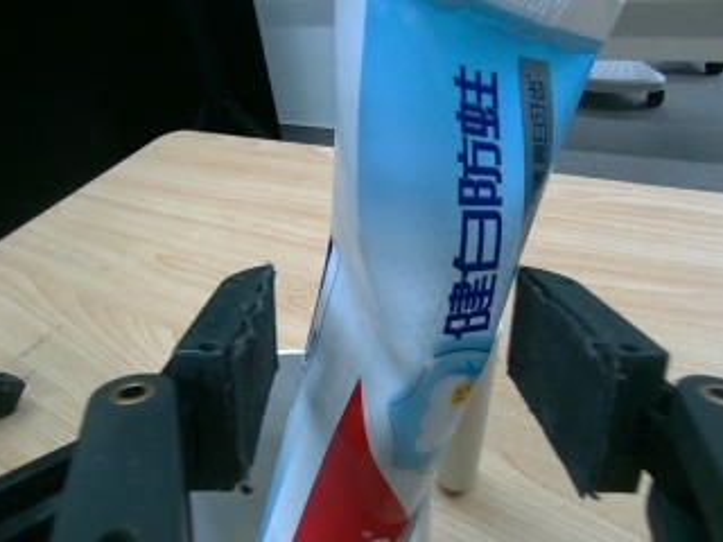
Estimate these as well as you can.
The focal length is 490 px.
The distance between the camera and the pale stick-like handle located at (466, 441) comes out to 7.1 inches.
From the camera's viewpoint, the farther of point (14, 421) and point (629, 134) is point (629, 134).
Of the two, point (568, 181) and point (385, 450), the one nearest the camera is point (385, 450).
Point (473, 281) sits 2.7 inches from the camera.
